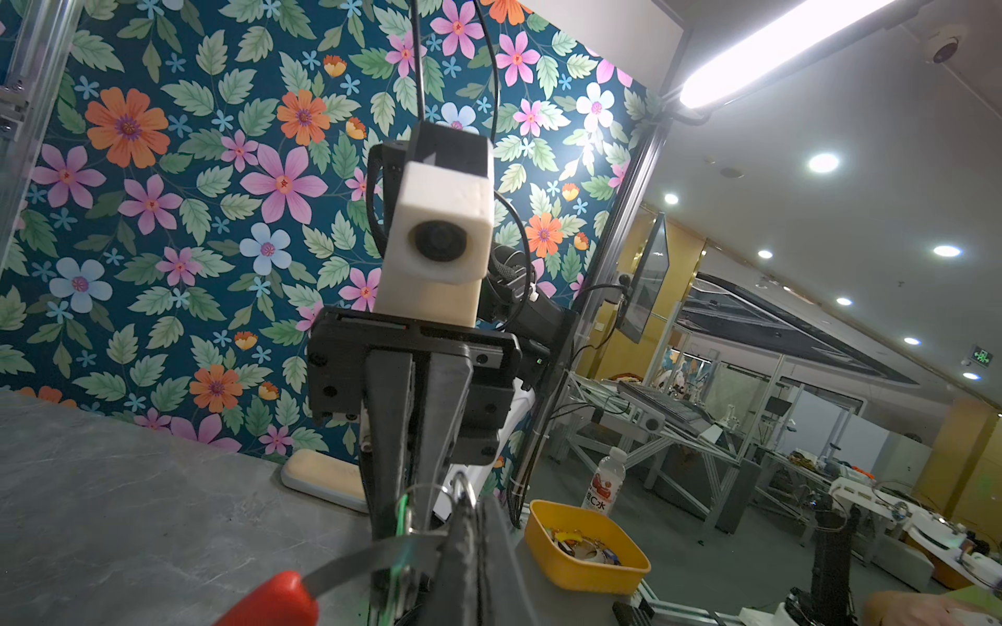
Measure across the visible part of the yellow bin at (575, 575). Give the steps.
Real size ≈ 25.7 cm
Edge pixels: (525, 539), (650, 563)
Size in the image = √((650 − 525)² + (563 − 539)²) = 127 px
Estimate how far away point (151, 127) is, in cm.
59.2
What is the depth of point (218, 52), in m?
0.59
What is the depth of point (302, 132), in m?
0.63
